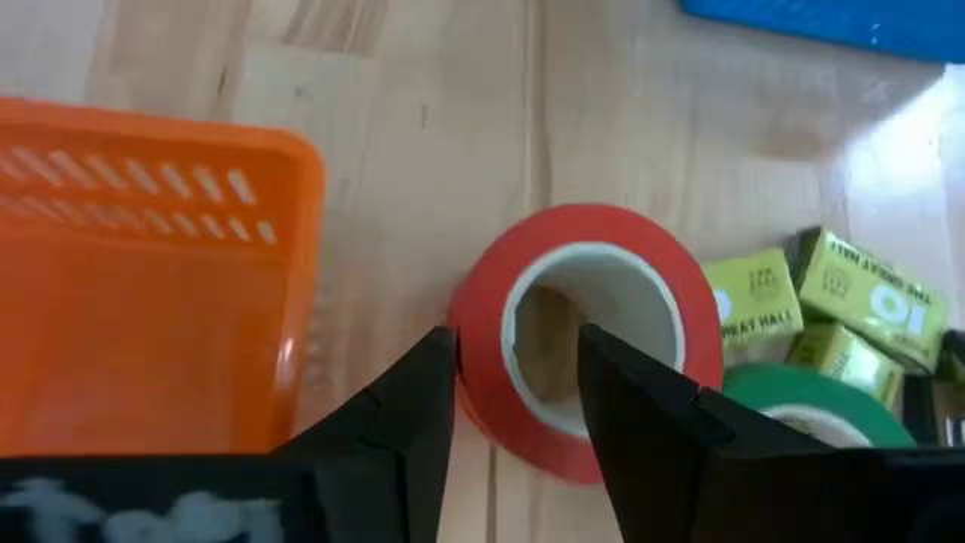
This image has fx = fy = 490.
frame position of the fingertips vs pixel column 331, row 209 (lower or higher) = lower
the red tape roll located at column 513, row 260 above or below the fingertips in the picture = above
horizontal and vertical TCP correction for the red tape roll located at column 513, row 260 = left: 0.4 centimetres, up: 2.1 centimetres
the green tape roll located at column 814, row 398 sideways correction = right: 8.5 centimetres
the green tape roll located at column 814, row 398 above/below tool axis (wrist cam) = down: 2.7 centimetres
